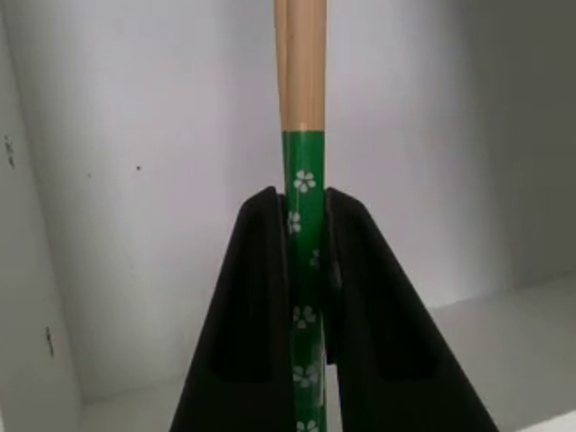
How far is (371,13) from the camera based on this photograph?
0.803ft

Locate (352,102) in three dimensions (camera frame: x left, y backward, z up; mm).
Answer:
(-26, -243, 47)

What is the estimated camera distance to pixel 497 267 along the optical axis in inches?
10.04

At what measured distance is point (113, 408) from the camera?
217mm

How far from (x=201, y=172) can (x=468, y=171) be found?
114mm

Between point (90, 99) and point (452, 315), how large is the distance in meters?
0.171

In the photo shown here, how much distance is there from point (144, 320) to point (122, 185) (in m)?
0.057

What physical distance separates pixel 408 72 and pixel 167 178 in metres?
0.111

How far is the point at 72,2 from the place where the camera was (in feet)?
0.763

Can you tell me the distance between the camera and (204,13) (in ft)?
0.775

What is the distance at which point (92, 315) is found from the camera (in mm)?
232

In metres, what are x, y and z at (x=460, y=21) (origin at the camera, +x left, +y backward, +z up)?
(-0.074, -0.253, 0.083)

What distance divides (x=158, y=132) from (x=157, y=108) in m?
0.010

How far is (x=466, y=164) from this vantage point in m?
0.253

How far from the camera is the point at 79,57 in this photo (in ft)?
0.764

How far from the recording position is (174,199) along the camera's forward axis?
0.780 ft

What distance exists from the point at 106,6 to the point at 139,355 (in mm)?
144

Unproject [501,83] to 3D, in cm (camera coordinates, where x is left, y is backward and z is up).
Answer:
(-9.2, -25.6, 5.8)
